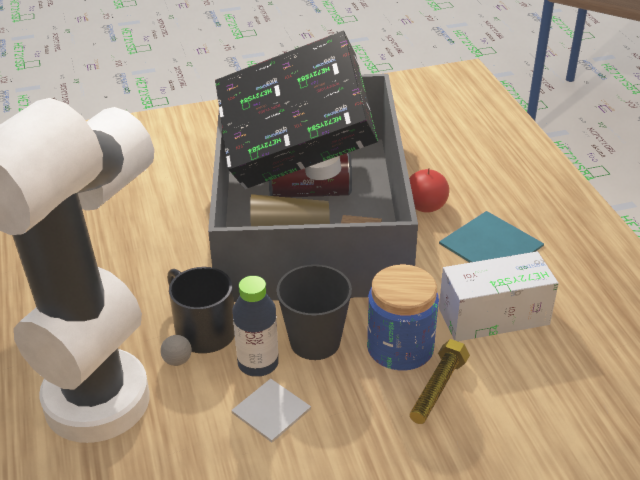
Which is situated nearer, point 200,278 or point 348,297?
point 348,297

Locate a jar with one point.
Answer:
[402,317]

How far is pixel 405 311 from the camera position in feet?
3.450

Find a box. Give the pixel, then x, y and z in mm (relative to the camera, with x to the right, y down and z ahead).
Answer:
(294,111), at (-35, -177, 1272)

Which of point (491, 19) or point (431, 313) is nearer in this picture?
point (431, 313)

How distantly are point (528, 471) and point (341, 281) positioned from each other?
308mm

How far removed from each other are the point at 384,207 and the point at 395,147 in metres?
0.101

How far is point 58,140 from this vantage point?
0.851m

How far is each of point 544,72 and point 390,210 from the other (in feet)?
6.091

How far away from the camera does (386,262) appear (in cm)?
118.1

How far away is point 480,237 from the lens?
1.305 metres

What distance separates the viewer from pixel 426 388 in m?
1.064

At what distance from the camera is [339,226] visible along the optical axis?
1.143 meters

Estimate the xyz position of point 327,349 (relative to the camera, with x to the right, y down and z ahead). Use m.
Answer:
(0.009, 0.133, 1.121)

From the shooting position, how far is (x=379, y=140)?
150.4cm

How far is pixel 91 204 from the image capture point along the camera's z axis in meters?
1.139

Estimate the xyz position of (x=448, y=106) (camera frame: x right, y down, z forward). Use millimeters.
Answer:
(221, -230, 1590)

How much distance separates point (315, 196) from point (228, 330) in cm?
31.2

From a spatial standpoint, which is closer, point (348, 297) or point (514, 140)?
point (348, 297)
